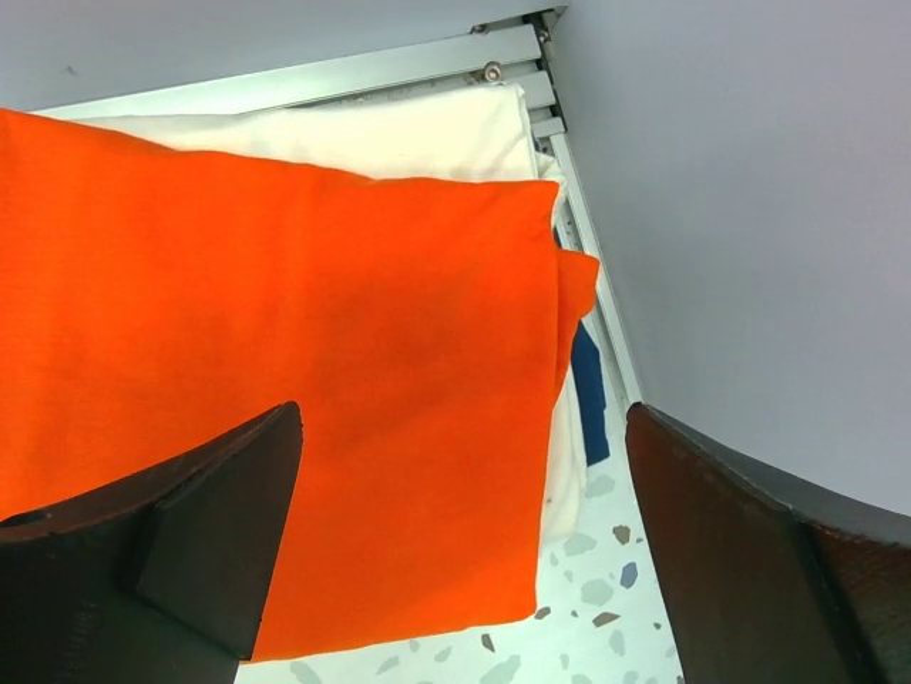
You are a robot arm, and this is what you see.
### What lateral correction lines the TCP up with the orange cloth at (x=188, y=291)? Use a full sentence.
Compared with the fingertips, the orange cloth sits off to the side by 0.111 m left.

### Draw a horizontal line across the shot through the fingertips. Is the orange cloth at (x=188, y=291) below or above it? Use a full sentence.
In the shot, the orange cloth at (x=188, y=291) is above the fingertips.

